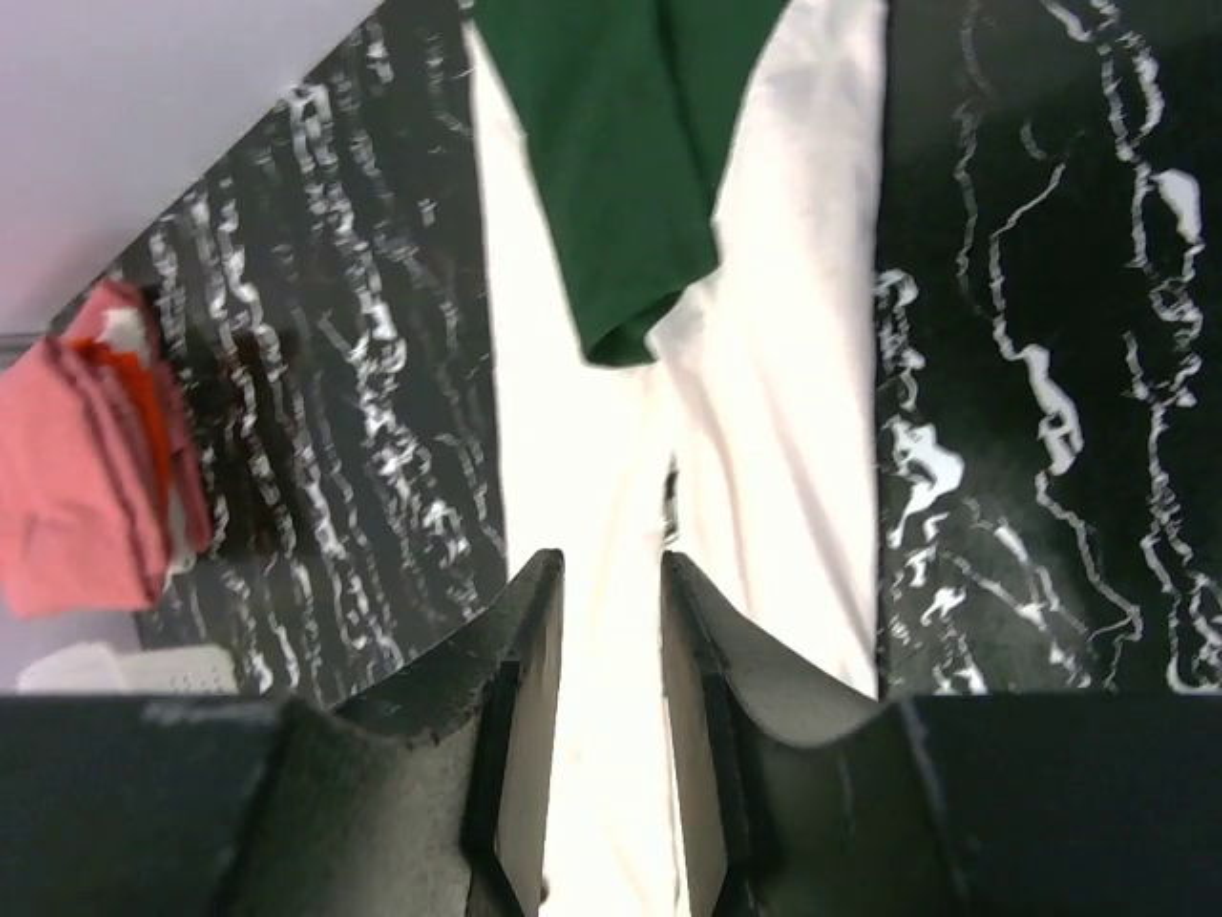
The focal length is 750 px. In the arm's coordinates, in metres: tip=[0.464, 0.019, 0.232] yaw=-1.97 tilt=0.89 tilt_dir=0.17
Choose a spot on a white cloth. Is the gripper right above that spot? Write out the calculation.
White cloth: at (757, 392)
Where the gripper would land: (893, 443)
Error right in the picture ≈ -0.064 m
Error up in the picture ≈ 0.022 m
Picture right, in the arm's axes = (cos(yaw), sin(yaw)) = (cos(-1.97), sin(-1.97)) = (-0.389, -0.921)
Picture up, in the arm's axes = (-sin(yaw), cos(yaw)) = (0.921, -0.389)
Move = error right * picture right + error up * picture up = -0.064 * (-0.389, -0.921) + 0.022 * (0.921, -0.389) = (0.045, 0.050) m
Goal = tip + move = (0.464, 0.019) + (0.045, 0.050) = (0.509, 0.069) m
Distance to move = sqrt(0.045^2 + 0.050^2) = 0.067 m
Lined up (within 0.02 m)? 0.067 >= 0.02, so no
